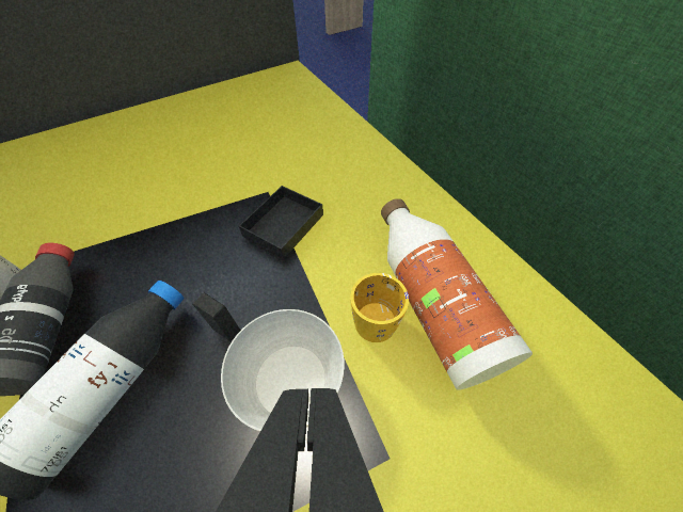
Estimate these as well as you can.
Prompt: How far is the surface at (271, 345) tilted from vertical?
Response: 31 degrees.

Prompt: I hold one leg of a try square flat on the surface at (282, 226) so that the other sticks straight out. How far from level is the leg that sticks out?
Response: 90 degrees.

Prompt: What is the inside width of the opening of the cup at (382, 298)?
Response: 46 mm.

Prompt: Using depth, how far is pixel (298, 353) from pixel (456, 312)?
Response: 149 mm.

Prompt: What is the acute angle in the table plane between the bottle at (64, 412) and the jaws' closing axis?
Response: 62 degrees.

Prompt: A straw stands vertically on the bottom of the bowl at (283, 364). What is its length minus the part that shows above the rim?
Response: 44 mm.

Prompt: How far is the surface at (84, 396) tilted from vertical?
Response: 41 degrees.

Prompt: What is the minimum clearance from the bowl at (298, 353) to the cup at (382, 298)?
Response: 24 mm.

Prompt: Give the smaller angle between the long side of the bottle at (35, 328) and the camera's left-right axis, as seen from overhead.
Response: 80 degrees.

